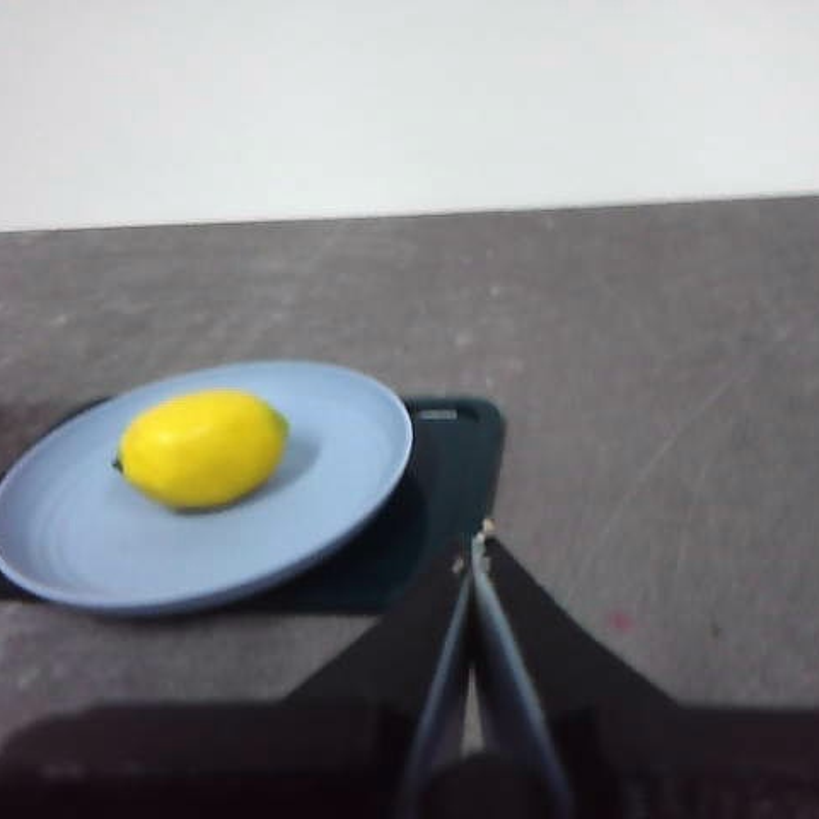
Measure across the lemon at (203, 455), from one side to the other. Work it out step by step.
Actual span ~ 5.5 cm
Edges: (194, 392), (210, 505)
Apparent span = sqrt((210 - 194)**2 + (505 - 392)**2) = 114 px
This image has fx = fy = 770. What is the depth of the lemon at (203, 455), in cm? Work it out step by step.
Distance = focal length * actual span / apparent span = 770 * 5.5 / 114 = 37.1 cm
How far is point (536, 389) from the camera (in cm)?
46.4
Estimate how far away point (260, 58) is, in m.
0.699
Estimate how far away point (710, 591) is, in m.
0.320
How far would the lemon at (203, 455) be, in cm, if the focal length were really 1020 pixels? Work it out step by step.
Distance = focal length * actual span / apparent span = 1020 * 5.5 / 114 = 49.2 cm
